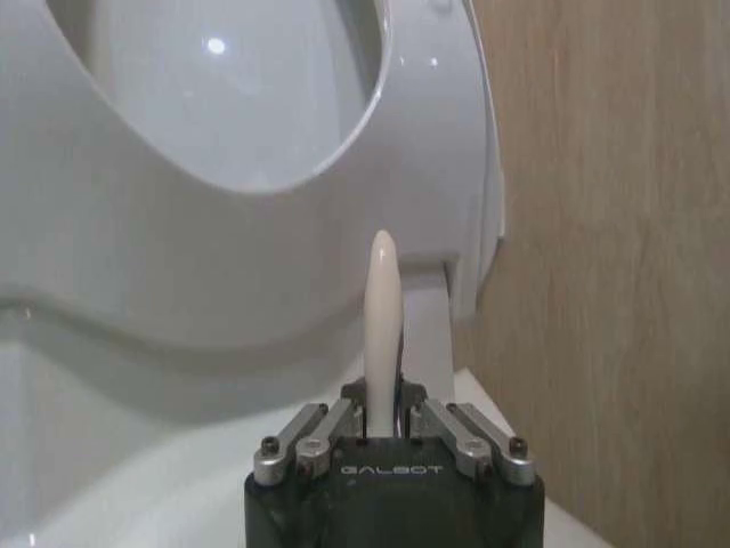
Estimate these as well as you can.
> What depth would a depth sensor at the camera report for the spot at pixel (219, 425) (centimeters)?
about 24.5 centimeters
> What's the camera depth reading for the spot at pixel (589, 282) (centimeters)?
about 48.2 centimeters
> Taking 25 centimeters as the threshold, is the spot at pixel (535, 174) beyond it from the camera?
yep
